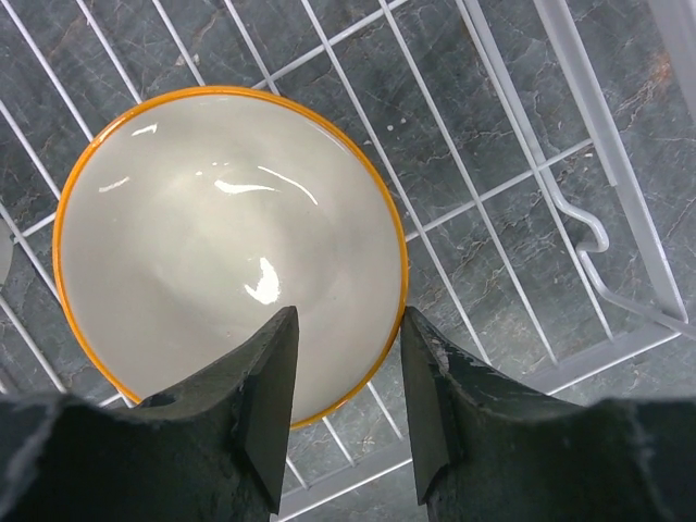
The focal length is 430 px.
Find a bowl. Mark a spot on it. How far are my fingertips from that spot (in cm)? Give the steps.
Where the fingertips would meet: pixel (348, 315), depth ≈ 14.9 cm
Bowl: pixel (221, 207), depth ≈ 16.9 cm
Ahead = object depth - fingertip depth = 16.9 - 14.9 = 2.0 cm
Right of the fingertips ≈ -5.1 cm
Down from the fingertips ≈ -4.0 cm
Straight-line distance = √(ahead² + right² + down²) = √(2.0² + (-5.1)² + (-4.0)²) = 6.8 cm
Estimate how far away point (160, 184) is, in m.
0.153
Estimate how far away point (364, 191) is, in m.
0.148
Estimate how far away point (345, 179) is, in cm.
15.1
